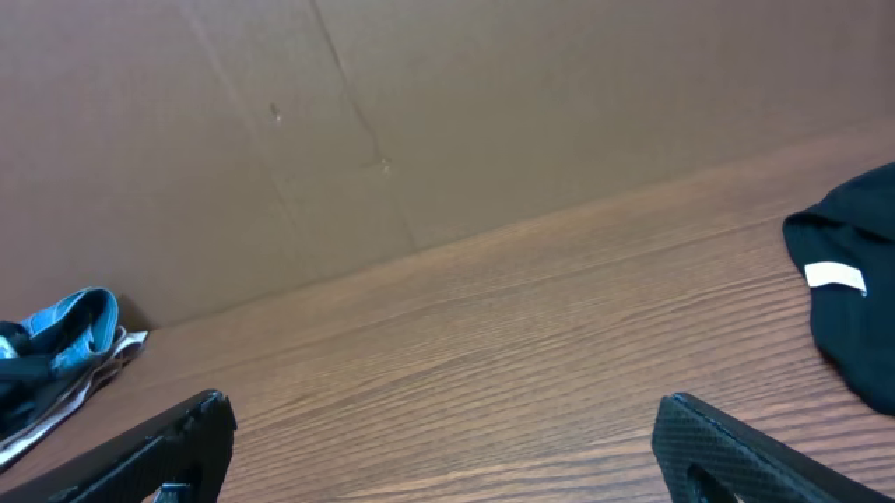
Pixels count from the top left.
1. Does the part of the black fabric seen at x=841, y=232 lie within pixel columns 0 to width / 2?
No
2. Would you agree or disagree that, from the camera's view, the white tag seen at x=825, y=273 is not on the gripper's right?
Disagree
